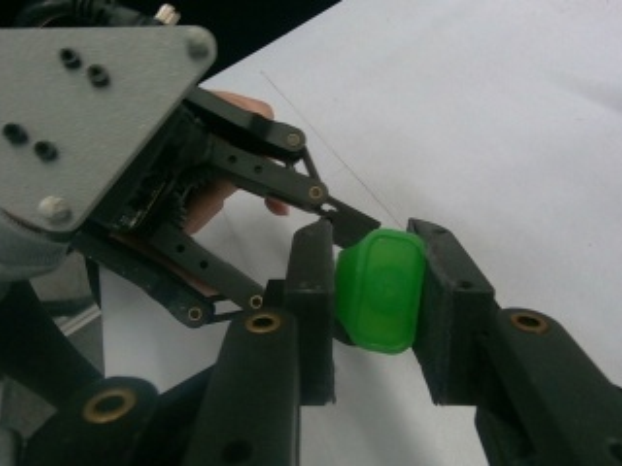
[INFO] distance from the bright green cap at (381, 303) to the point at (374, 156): 21.9 cm
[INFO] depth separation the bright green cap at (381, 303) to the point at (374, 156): 20.5 cm
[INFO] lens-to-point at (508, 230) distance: 21.5 cm
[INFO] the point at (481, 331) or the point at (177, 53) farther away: the point at (177, 53)
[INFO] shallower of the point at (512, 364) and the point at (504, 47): the point at (512, 364)
